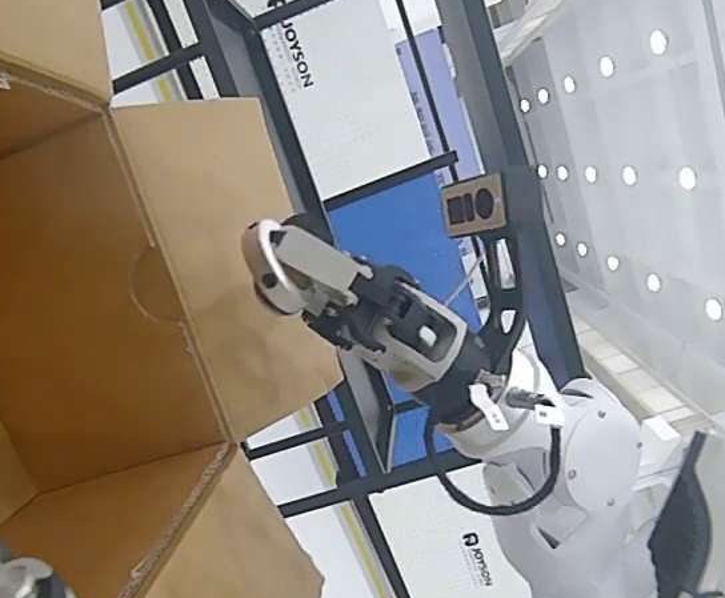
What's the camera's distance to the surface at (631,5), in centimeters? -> Approximately 621.4 cm.
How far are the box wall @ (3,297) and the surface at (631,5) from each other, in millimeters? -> ~6928 mm
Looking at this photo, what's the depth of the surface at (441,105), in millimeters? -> Roughly 3101 mm.
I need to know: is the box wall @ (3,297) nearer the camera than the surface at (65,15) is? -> No
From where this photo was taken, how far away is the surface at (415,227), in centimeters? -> Close to 316.1 cm.
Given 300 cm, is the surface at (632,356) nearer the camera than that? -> No
